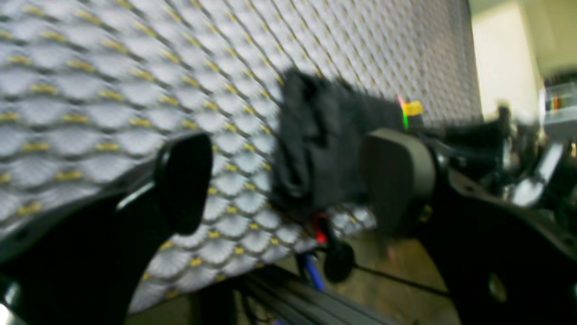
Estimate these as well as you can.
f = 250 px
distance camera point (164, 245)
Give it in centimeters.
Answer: Roughly 19.4 cm
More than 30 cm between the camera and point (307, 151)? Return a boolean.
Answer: False
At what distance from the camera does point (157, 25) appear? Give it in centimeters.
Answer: Roughly 20.9 cm
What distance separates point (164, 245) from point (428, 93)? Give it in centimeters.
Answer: Roughly 49.5 cm
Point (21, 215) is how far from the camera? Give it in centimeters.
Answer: Roughly 15.1 cm
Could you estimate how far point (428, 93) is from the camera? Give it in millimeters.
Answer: Roughly 467 mm
